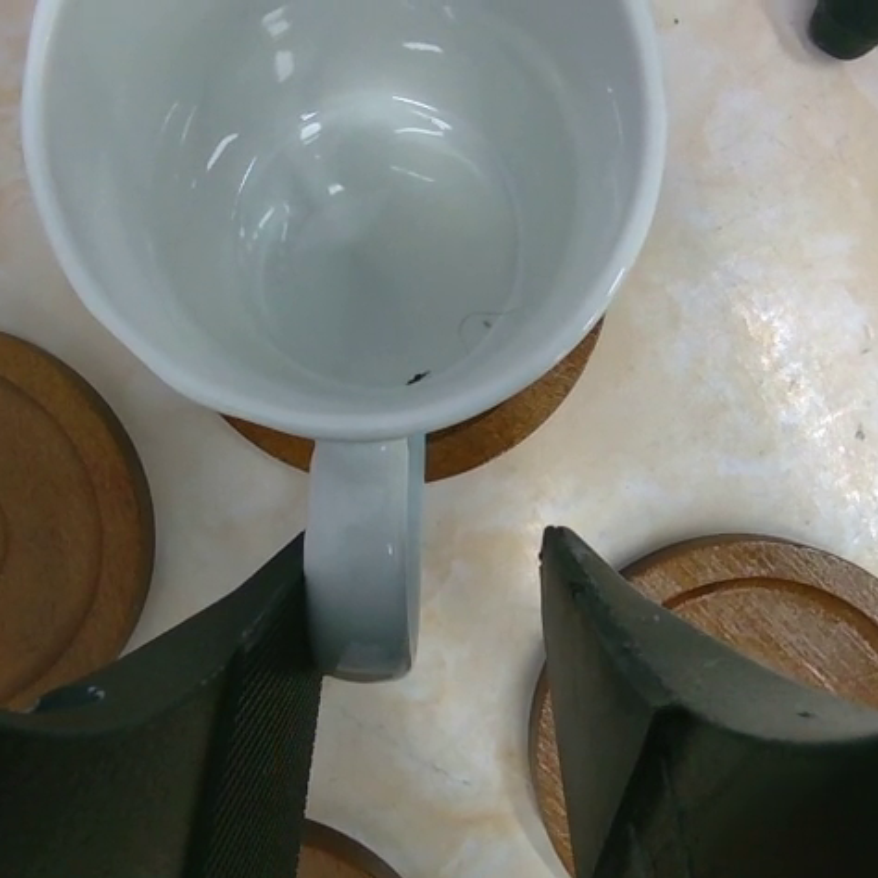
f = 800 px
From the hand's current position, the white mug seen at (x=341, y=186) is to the left.
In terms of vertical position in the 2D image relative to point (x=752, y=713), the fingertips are further up.
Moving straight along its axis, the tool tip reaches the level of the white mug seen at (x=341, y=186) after 0.081 m.
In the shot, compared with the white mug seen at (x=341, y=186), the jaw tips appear lower.
